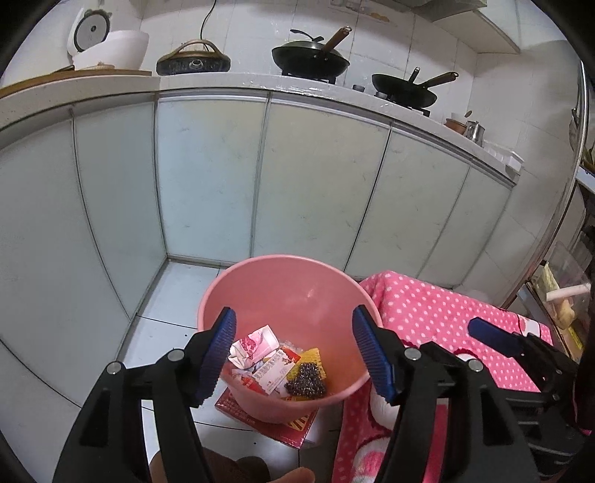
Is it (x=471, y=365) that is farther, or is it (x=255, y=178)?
(x=255, y=178)

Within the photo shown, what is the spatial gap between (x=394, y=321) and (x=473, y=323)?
0.131 metres

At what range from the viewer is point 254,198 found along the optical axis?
2.503 ft

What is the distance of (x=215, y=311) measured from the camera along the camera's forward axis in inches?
10.53

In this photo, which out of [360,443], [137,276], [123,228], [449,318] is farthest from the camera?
[137,276]

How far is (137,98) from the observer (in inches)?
16.54

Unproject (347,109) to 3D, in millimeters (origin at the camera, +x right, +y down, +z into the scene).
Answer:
(156, -433, 589)

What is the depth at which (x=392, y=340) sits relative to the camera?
3.41 inches

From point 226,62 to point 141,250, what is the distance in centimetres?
73.8

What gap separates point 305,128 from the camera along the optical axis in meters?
0.627

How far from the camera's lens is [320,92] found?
1.804 ft

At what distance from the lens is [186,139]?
2.028 ft

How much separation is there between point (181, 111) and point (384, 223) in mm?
824

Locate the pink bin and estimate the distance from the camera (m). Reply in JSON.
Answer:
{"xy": [290, 282], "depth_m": 0.361}

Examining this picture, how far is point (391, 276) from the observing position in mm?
341

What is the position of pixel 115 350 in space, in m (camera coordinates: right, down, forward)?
(-0.553, 0.301, 0.495)

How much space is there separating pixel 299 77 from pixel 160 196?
70.7 centimetres
